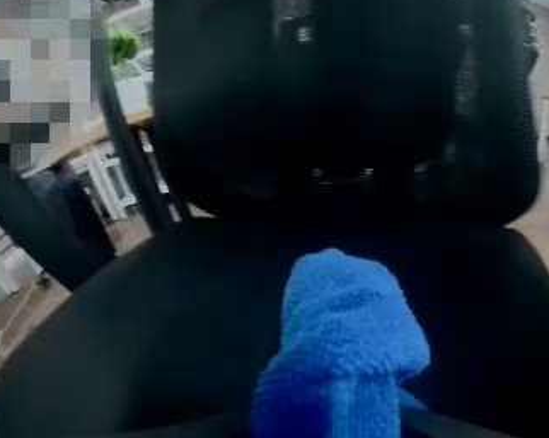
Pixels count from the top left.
(1) Estimate how far from the lens the cloth near (341, 370) is.
Solution: 5.5 centimetres.
(2) Tell me how far it is between the cloth near (341, 370) and the spot at pixel (428, 70).
Solution: 26.5 centimetres.
(3) camera to the spot at pixel (503, 164) distance pls
Solution: 19.8 centimetres.
(4) Please determine how far apart the spot at pixel (317, 293) and the spot at pixel (333, 404) are.
Solution: 3.6 centimetres.
(5) How far does the camera sit from the spot at pixel (369, 411)?
Solution: 5.2 centimetres.
(6) Would the spot at pixel (333, 404) be farther from the viewpoint than the spot at pixel (396, 53)? Answer yes or no.
Solution: No.
(7) Compute the norm of the vector from the spot at pixel (396, 53) to the spot at pixel (360, 316).
Solution: 24.9 centimetres.
(8) i need the depth for the spot at pixel (428, 70)
Solution: 20.5 centimetres.
